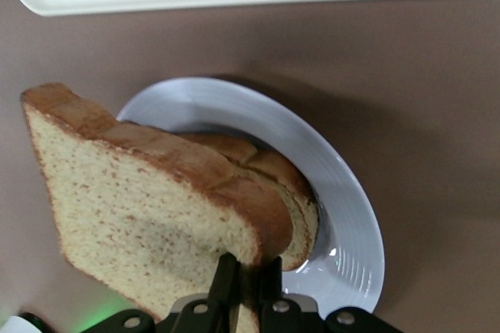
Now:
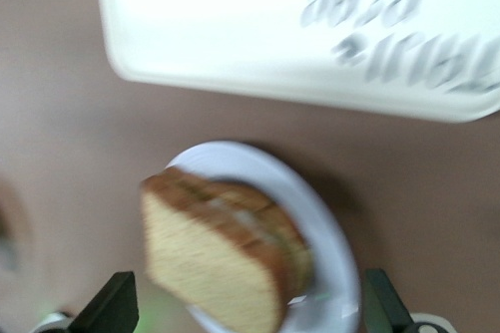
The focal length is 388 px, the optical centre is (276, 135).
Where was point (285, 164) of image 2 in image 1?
[272, 97]
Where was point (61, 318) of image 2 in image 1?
[24, 319]
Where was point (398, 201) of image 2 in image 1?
[434, 125]
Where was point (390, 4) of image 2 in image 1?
out of view
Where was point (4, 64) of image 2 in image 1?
out of view
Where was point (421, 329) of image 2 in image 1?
on the gripper
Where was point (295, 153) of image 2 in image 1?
[284, 80]
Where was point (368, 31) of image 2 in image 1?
out of view
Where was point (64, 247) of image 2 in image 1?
[11, 242]
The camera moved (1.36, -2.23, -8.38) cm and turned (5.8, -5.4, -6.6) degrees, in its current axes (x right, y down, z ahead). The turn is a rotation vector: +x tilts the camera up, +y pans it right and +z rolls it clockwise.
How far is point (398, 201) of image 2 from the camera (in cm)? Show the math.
In image 1: (434, 125)
Lens distortion: small
Corrected for the turn = (434, 125) rotated by (-5.8, 5.4, 6.6) degrees = (477, 186)
Disparity in x = 477 - 398 = 79 px
Pixels from centre = 477 - 276 = 201 px
Depth = (focal length * move right - pixels from centre * move ahead) / disparity = (388 * 1.36 - 201 * (-8.38)) / 79 = (527.68 - (-1684.38)) / 79 = 2212.06 / 79 = 28.0 cm
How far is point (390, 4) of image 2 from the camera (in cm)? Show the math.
In image 1: out of view, so can't triangulate
Estimated depth: about 24.6 cm
